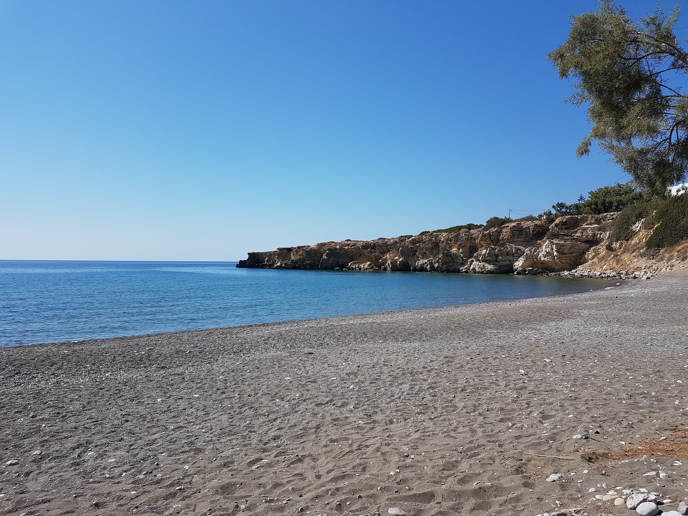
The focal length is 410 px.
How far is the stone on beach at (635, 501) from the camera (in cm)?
367.2
